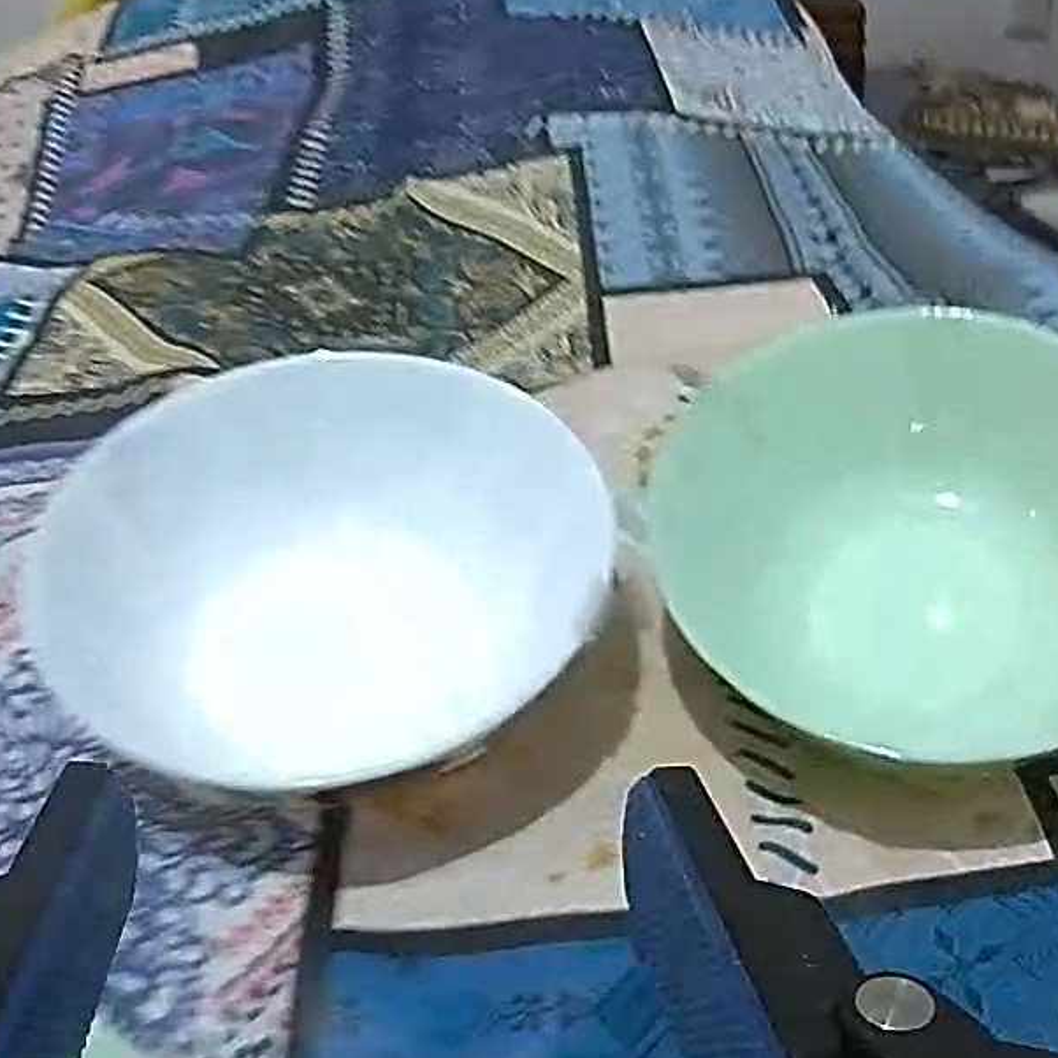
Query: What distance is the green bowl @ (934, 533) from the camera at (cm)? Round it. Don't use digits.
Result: Twenty-eight centimetres
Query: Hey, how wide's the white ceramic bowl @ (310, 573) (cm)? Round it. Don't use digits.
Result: Fourteen centimetres
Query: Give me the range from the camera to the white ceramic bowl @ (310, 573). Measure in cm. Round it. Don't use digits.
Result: Thirty-one centimetres
